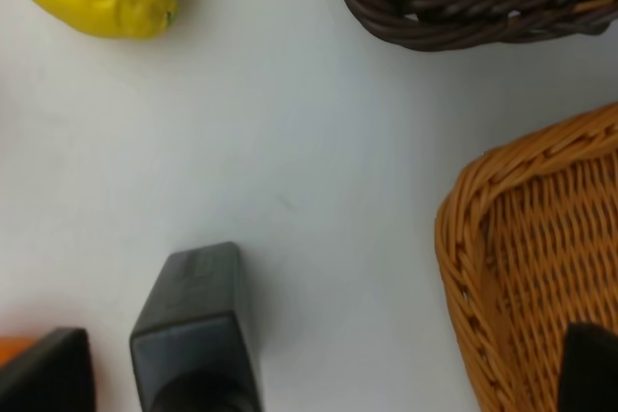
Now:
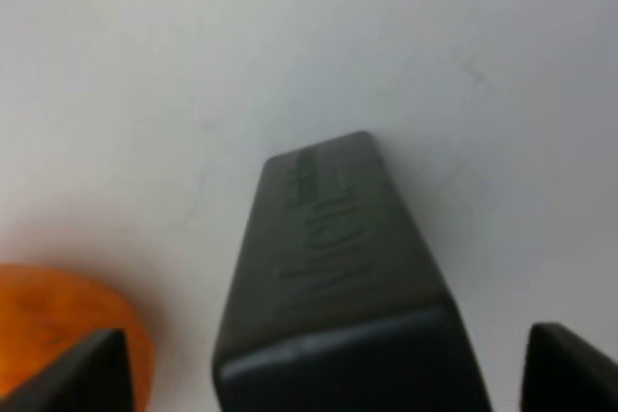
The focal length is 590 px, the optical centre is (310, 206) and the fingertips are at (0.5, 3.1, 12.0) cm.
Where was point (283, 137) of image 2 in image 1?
[178, 243]
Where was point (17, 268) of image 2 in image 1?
[6, 338]
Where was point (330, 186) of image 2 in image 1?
[201, 269]
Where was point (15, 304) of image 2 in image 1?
[7, 353]
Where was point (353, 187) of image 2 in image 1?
[213, 270]
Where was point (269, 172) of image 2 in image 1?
[168, 263]
